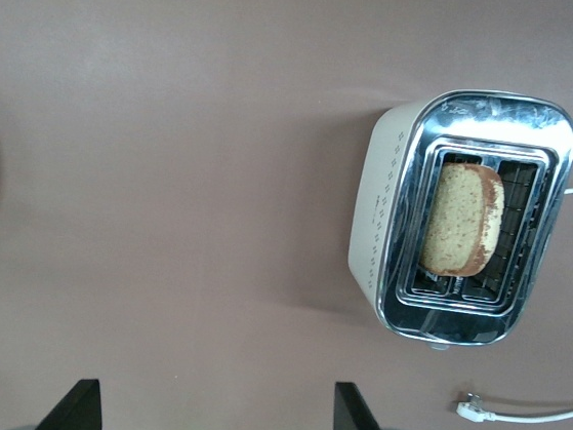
lateral gap from the jaws to the toaster at x=513, y=133 - right by 253mm
offset from gripper axis to the bread at x=462, y=234 - right by 206mm / up by 48mm
remaining stroke from the fingertips to the bread at x=462, y=234 - 196mm
remaining fingertip advance to the toaster at x=513, y=133 - 207mm
hand-cam up/down offset from the gripper's centerline to the toaster at x=513, y=133 - up by 138mm
